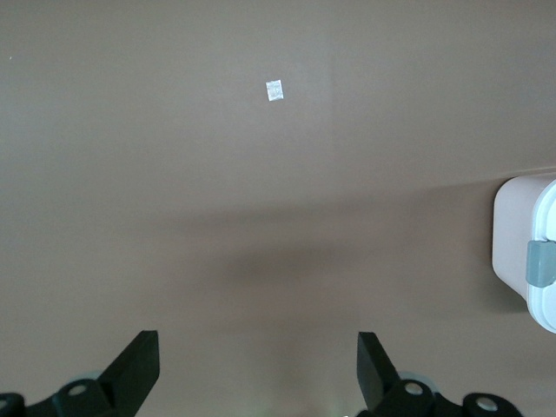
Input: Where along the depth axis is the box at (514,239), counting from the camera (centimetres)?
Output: 51.7
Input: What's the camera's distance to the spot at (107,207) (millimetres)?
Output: 592
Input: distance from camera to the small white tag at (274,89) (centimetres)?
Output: 54.4
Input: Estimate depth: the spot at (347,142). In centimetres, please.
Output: 56.2
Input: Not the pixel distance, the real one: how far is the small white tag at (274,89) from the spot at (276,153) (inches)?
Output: 4.0
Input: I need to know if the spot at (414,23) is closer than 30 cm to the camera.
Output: No.
